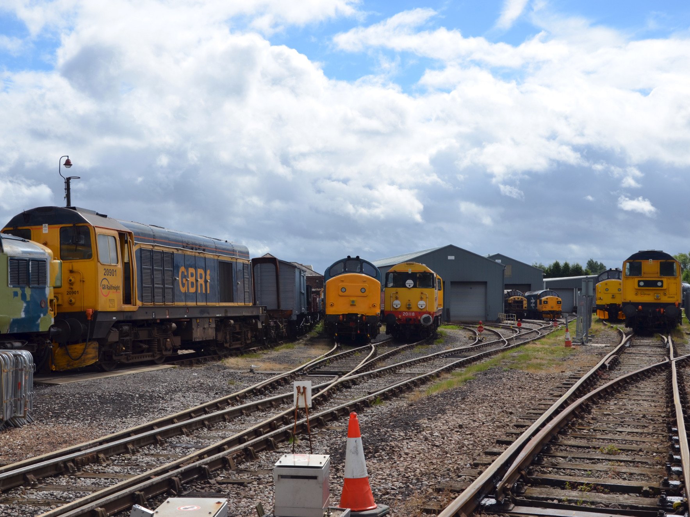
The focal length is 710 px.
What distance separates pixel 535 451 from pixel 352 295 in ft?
54.5

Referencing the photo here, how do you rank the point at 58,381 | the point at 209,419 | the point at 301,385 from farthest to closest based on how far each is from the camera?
the point at 58,381 → the point at 209,419 → the point at 301,385

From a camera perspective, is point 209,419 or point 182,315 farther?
point 182,315

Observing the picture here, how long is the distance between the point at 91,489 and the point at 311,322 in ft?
85.7

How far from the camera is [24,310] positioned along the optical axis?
1193cm

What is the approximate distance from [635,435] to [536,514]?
12.5ft

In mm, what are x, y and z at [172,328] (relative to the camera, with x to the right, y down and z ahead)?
(-4337, 1754, 17603)

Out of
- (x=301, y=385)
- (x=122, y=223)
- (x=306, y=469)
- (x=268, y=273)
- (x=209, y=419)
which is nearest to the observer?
(x=306, y=469)

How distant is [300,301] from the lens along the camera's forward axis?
27.5 metres

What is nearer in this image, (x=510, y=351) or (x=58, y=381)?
(x=58, y=381)

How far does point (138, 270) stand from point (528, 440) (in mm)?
10567

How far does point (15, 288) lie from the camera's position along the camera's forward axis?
1169 cm

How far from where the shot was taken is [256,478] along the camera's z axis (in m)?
6.95

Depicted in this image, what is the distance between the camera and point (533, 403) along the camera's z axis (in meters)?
11.3

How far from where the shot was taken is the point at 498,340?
2657 centimetres

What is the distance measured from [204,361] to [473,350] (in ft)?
29.5

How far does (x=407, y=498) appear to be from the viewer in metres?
6.22

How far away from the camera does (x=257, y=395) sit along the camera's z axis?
12.4 meters

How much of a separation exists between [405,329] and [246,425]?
1756 cm

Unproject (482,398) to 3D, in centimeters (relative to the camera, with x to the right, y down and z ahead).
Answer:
(236, 240, 1219)

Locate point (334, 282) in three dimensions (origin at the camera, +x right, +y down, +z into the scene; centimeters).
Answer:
(-38, 82, 2422)

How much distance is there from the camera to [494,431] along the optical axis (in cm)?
916
